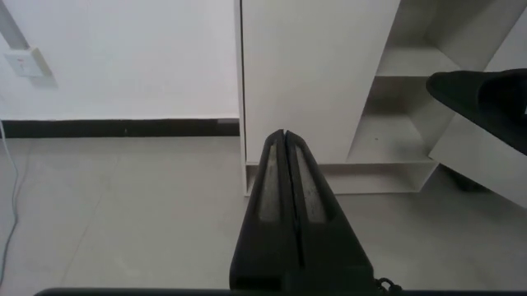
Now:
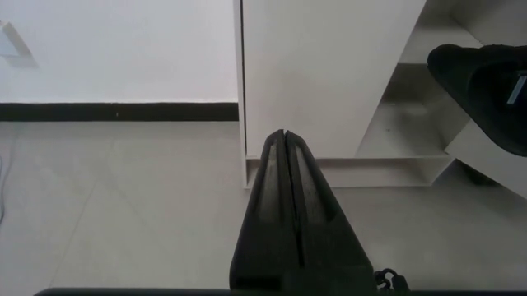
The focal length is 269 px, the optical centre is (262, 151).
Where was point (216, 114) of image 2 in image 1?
[217, 129]
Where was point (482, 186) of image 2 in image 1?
[469, 192]
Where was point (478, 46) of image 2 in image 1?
[451, 63]
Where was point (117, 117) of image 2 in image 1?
[126, 132]
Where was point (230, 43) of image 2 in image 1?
[230, 64]
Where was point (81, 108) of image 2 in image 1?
[93, 124]
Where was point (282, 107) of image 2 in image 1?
[278, 115]
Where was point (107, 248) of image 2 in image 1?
[115, 252]
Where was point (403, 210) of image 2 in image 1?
[394, 215]
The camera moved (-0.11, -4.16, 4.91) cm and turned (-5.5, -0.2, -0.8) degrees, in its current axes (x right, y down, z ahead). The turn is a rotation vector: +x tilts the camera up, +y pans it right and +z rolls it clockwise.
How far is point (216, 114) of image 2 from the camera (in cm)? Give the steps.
Match in image 1: (217, 129)
Lens distortion: small
With the camera's turn undone = (217, 129) rotated by (5.5, 0.2, 0.8) degrees = (218, 102)
Shift in y = 102 − 114 = -12 px
Pixels from centre = 102 − 151 = -49 px
Depth = (focal length × move down − pixels from centre × move ahead) / shift = (269 × (-4.16) − (-49) × 4.91) / (-12) = (-1119.04 − (-240.59)) / (-12) = -878.45 / (-12) = 73.2 cm
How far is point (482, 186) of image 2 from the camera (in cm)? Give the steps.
Match in image 1: (469, 192)
Lens distortion: small
With the camera's turn undone = (469, 192) rotated by (5.5, 0.2, 0.8) degrees = (468, 169)
Shift in y = 169 − 186 = -17 px
Pixels from centre = 169 − 151 = 18 px
Depth = (focal length × move down − pixels from centre × move ahead) / shift = (269 × (-4.16) − 18 × 4.91) / (-17) = (-1119.04 − 88.38) / (-17) = -1207.42 / (-17) = 71.0 cm
